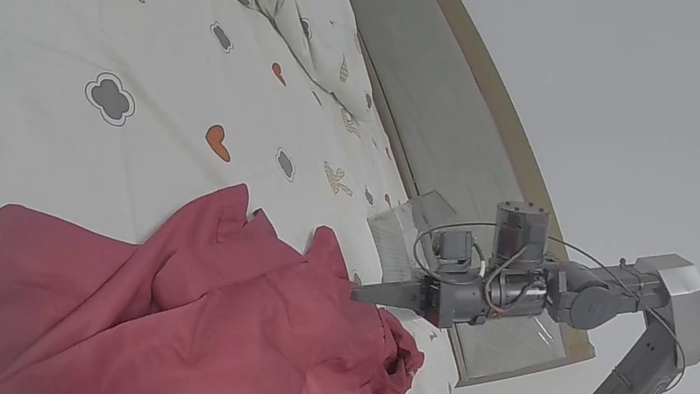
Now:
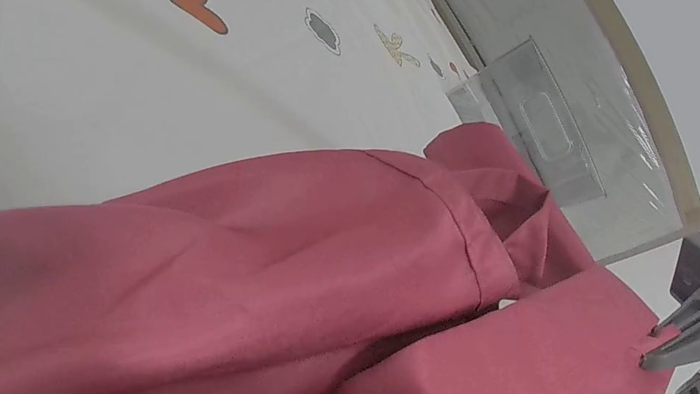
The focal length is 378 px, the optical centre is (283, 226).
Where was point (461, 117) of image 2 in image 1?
[376, 237]
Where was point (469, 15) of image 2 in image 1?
[416, 157]
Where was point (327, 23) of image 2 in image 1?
[289, 159]
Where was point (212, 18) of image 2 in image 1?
[223, 151]
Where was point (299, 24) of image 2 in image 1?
[271, 158]
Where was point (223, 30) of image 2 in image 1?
[227, 159]
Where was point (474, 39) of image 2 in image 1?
[416, 176]
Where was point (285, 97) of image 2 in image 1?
[251, 203]
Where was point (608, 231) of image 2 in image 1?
[500, 351]
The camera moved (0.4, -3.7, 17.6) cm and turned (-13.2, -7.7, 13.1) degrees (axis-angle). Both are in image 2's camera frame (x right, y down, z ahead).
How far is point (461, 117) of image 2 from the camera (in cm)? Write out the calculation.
In image 1: (376, 237)
Lens distortion: too large to triangulate
Estimated depth ≈ 49.0 cm
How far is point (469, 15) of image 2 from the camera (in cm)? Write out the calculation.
In image 1: (416, 157)
Lens distortion: too large to triangulate
Estimated depth ≈ 84.8 cm
